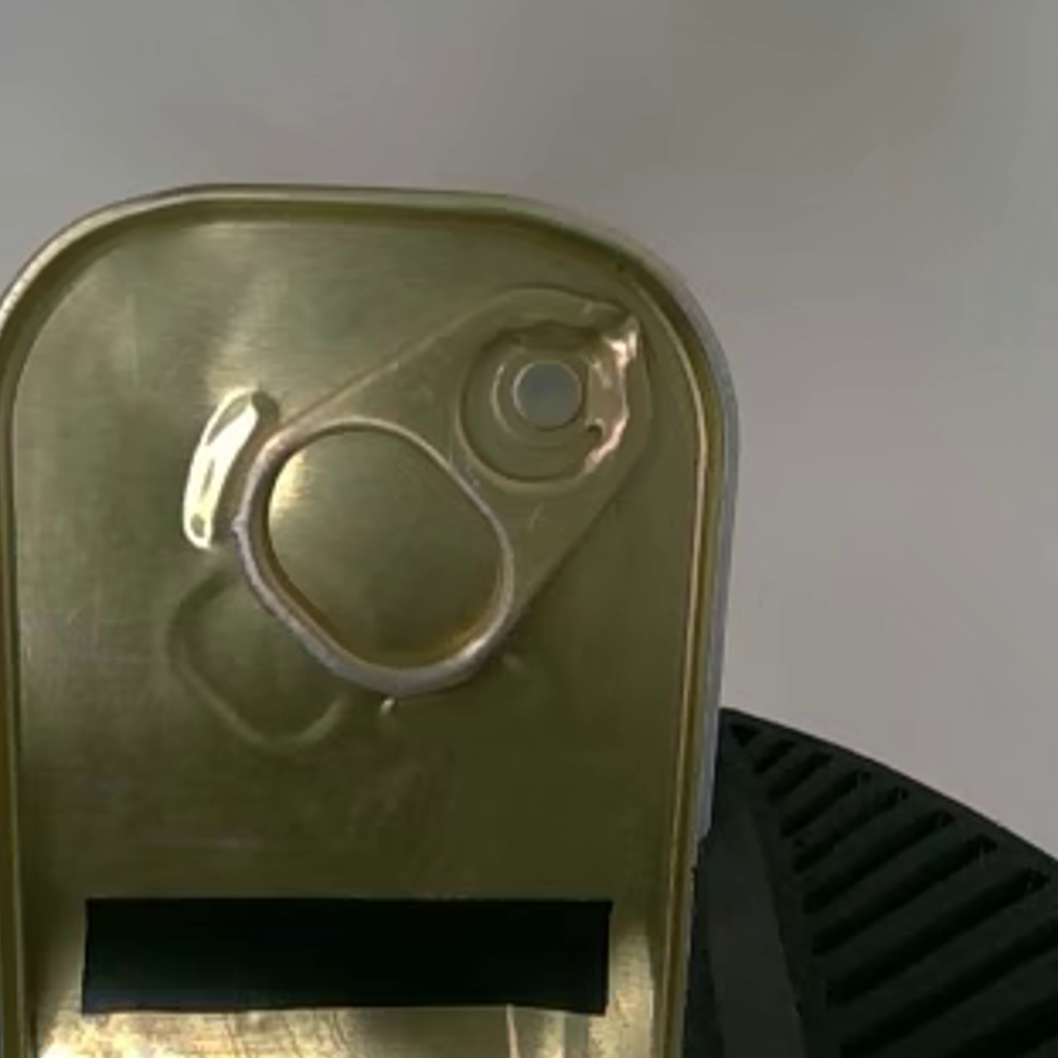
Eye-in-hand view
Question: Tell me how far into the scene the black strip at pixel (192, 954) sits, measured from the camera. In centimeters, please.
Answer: 10.1 cm

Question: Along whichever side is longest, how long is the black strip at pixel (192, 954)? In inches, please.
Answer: 1.6 in

